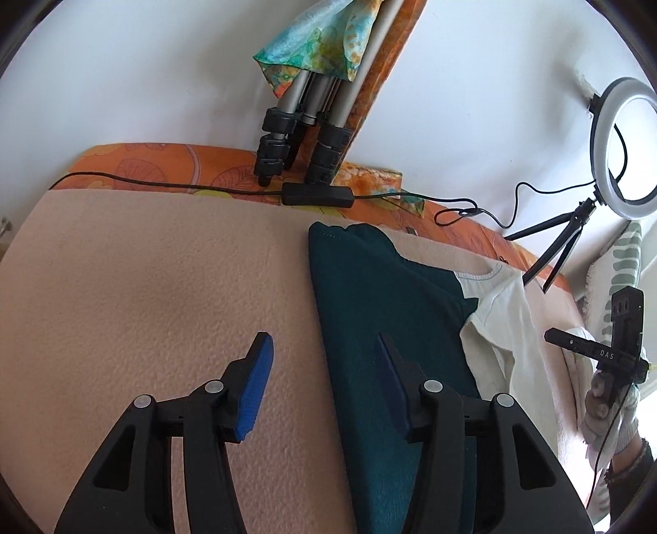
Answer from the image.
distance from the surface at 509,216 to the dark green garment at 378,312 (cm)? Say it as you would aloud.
Thirty-nine centimetres.
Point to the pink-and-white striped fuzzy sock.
No pink-and-white striped fuzzy sock visible.
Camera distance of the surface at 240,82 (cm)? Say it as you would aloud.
Nineteen centimetres.
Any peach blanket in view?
Yes.
